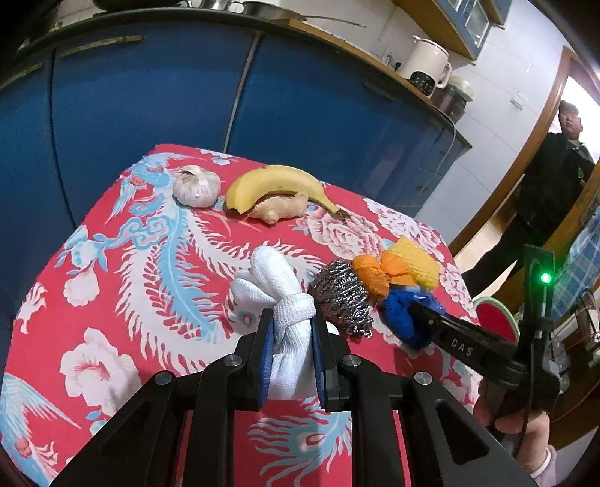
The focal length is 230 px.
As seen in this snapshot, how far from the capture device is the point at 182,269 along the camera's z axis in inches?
7.18

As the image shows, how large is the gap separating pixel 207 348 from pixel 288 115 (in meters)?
0.49

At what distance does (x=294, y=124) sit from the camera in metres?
0.47

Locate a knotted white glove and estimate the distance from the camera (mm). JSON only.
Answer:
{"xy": [279, 300], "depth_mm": 120}

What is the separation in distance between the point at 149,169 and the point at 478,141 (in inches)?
56.93

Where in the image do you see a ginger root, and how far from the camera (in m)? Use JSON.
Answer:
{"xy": [279, 208], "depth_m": 0.253}

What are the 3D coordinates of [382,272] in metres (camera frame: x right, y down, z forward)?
(0.092, 0.017, 0.231)

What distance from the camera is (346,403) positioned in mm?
64

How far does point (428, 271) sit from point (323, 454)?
234mm

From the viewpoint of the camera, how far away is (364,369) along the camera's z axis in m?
0.07

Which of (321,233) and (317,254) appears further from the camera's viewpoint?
(321,233)

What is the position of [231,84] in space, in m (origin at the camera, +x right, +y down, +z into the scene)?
(-0.119, -0.323, 0.335)

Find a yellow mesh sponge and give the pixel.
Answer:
(416,262)

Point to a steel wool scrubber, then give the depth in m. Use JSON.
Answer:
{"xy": [339, 295], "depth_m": 0.183}

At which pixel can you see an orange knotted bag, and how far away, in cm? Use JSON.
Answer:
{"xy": [379, 275], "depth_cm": 22.3}

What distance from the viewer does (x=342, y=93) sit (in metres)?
0.45

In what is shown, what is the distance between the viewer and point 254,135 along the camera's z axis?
45.4cm

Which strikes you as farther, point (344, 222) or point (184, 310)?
point (344, 222)

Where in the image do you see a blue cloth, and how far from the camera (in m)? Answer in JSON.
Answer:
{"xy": [405, 317], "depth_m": 0.204}

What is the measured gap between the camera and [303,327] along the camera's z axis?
105mm

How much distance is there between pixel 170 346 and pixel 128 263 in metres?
0.09

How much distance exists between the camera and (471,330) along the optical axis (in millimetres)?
127

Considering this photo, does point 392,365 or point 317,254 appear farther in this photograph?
point 317,254
